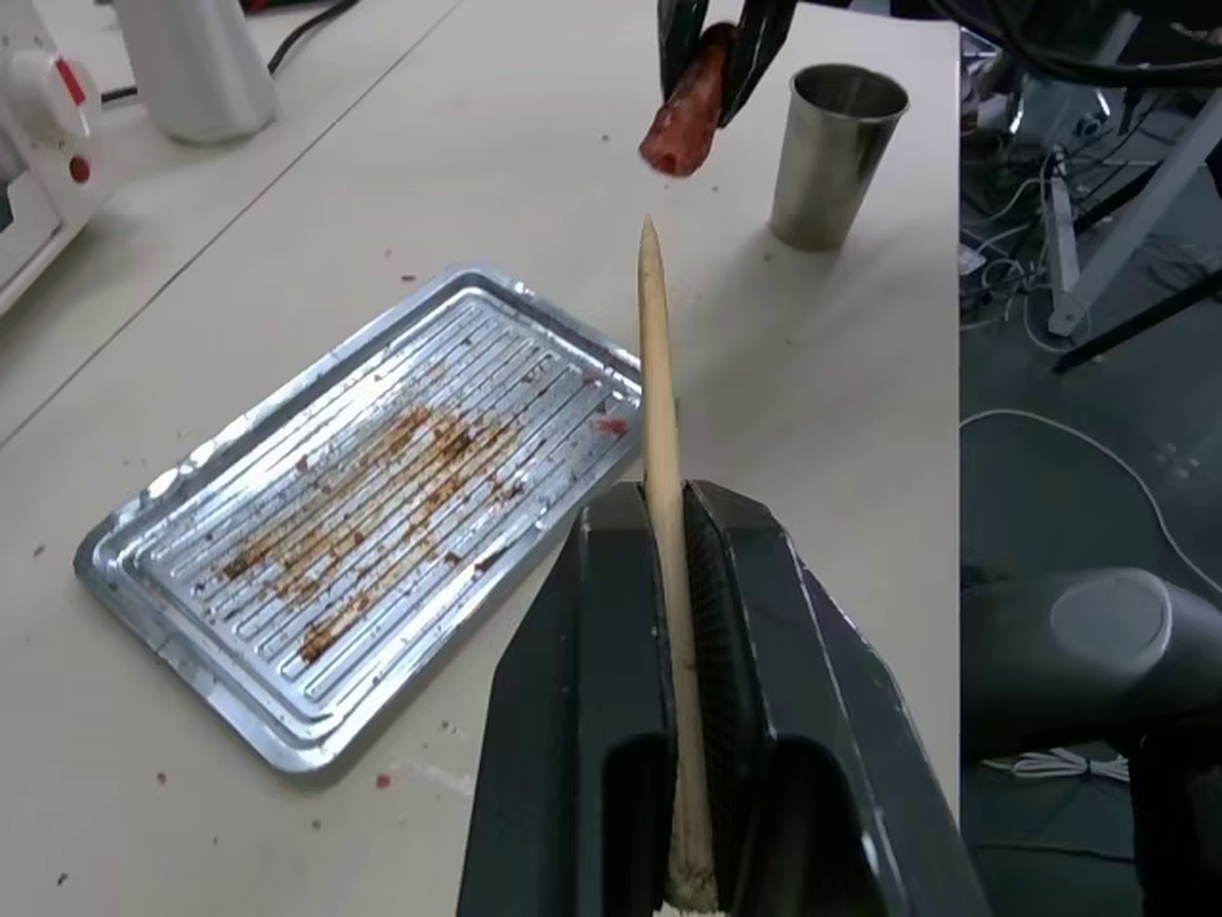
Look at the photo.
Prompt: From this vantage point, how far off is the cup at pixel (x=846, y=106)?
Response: ~15.6 in

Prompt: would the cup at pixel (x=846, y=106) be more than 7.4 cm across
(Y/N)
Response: N

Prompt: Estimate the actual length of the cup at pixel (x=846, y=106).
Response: ~3.7 in

